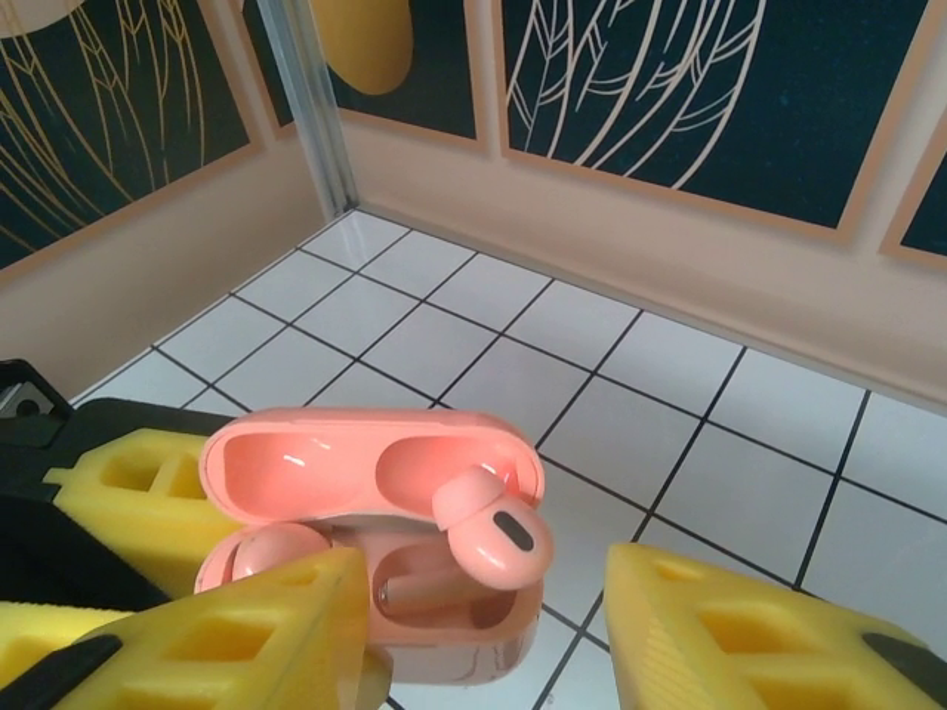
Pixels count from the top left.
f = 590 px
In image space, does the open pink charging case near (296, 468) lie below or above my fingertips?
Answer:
above
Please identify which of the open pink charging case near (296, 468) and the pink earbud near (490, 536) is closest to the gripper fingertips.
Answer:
the pink earbud
